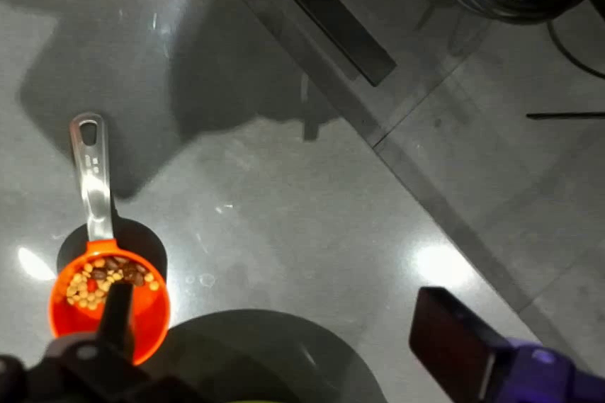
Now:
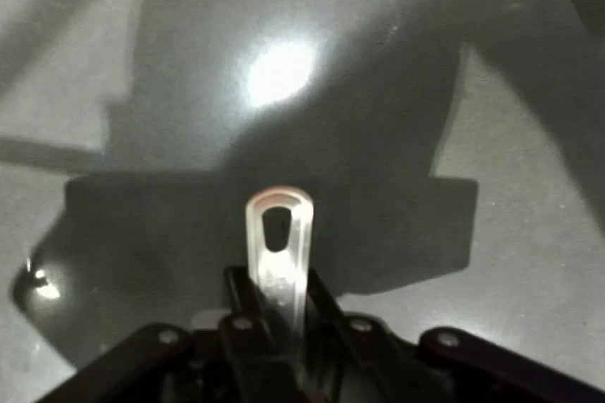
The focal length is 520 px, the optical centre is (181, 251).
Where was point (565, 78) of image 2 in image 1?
[239, 37]
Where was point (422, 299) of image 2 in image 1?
[184, 189]
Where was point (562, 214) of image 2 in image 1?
[258, 122]
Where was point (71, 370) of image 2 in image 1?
out of view
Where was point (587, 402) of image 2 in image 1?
on the gripper
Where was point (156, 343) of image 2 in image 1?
on the gripper
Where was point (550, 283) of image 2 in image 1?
[261, 166]
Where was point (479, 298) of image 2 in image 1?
[220, 182]
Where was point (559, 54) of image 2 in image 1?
[231, 22]
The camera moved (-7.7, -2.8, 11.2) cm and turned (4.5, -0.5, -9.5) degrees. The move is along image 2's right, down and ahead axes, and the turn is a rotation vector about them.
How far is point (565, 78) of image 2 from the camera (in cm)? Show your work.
Same point in image 1: (239, 37)
Lens distortion: small
Corrected for the turn = (239, 37) rotated by (-4.5, 0.5, 9.5) degrees = (272, 95)
Shift in x = 272 - 565 = -293 px
Pixels from centre = 272 - 181 = 91 px
Depth = (focal length * move right - pixels from centre * move ahead) / shift = (520 * (-7.7) - 91 * 11.2) / (-293) = (-4004 - 1019.2) / (-293) = -5023.2 / (-293) = 17.1 cm
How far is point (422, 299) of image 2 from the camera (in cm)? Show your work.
Same point in image 1: (184, 189)
Lens distortion: small
Corrected for the turn = (184, 189) rotated by (-4.5, 0.5, 9.5) degrees = (195, 232)
Shift in x = 195 - 422 = -227 px
Pixels from centre = 195 - 181 = 14 px
Depth = (focal length * move right - pixels from centre * move ahead) / shift = (520 * (-7.7) - 14 * 11.2) / (-227) = (-4004 - 156.8) / (-227) = -4160.8 / (-227) = 18.3 cm
